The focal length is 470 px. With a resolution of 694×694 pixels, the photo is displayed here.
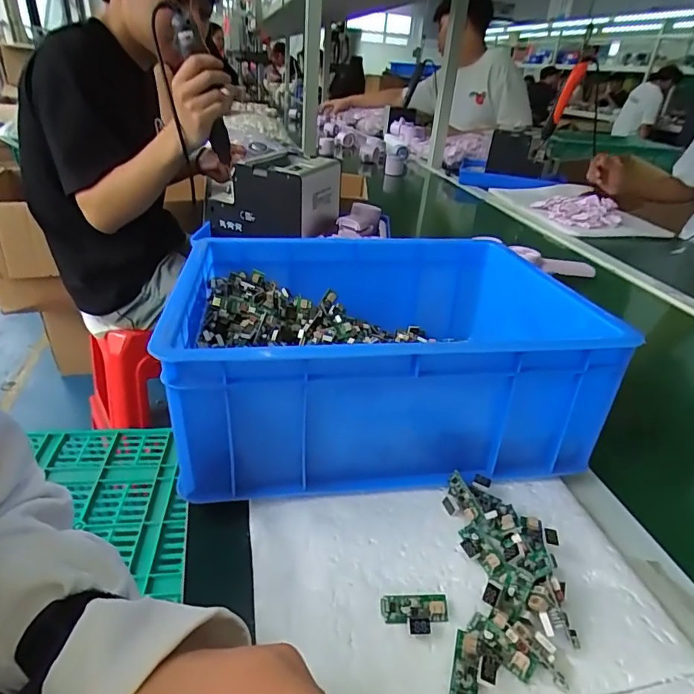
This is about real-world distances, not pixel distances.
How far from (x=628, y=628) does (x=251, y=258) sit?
43.8 cm

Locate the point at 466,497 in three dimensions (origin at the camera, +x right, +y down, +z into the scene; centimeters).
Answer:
(8.7, 11.0, 34.7)

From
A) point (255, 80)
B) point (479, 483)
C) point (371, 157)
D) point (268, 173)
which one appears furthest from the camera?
point (255, 80)

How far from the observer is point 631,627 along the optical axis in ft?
0.938

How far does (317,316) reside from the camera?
460 mm

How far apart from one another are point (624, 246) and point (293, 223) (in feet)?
2.511

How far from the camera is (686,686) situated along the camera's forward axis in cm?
26.2

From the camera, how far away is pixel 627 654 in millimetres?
272

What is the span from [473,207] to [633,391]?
67.4 centimetres

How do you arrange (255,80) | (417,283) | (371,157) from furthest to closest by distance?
1. (255,80)
2. (371,157)
3. (417,283)

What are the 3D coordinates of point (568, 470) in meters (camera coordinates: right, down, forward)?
(0.179, 0.100, 0.383)

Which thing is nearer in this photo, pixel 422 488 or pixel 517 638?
pixel 517 638

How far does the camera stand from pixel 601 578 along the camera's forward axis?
0.311m

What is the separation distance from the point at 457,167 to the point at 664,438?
3.332 feet

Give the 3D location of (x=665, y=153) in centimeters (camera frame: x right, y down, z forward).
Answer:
(146.3, -88.8, 217.8)

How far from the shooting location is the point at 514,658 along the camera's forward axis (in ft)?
0.850

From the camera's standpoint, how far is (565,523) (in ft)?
1.148

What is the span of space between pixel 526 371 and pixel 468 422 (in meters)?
0.057

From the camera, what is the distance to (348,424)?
0.339m

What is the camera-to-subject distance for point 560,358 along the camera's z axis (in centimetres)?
32.4

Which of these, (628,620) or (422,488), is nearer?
(628,620)

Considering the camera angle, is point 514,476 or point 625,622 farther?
point 514,476

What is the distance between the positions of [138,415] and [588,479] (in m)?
1.030
